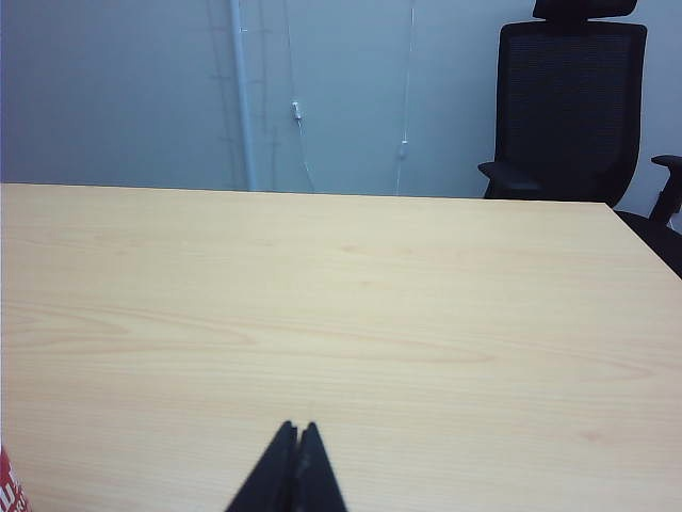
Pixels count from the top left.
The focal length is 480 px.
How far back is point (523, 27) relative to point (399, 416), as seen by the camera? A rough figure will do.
Approx. 1.06 m.

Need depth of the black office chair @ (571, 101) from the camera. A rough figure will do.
Approx. 1.42 m.

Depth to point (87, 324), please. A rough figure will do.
Approx. 0.42 m.

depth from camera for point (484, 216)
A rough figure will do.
Approx. 0.65 m.

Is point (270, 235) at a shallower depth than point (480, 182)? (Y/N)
Y.

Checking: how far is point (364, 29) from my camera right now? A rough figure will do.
Approx. 1.70 m.

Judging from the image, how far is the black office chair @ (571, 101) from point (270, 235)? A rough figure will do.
Approx. 1.19 m.

